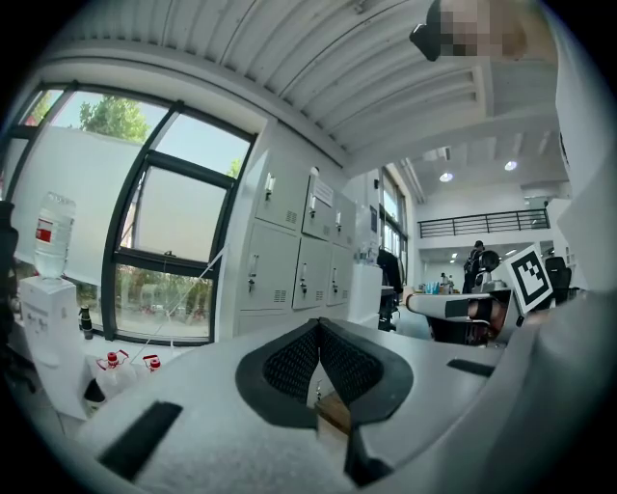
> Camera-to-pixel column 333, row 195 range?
Along the camera's viewing axis, pixel column 333, row 195 is 1.08 m out.
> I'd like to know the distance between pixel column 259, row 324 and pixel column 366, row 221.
The distance of pixel column 259, row 324 from pixel column 366, row 221 is about 1.45 m.
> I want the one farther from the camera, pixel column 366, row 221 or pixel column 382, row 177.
Given pixel column 366, row 221 and pixel column 382, row 177, the farther one from the lens is pixel column 382, row 177.
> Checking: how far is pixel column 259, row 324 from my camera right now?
The distance from the camera to pixel column 259, row 324 comes out to 0.66 m.
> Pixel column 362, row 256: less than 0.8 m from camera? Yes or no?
no
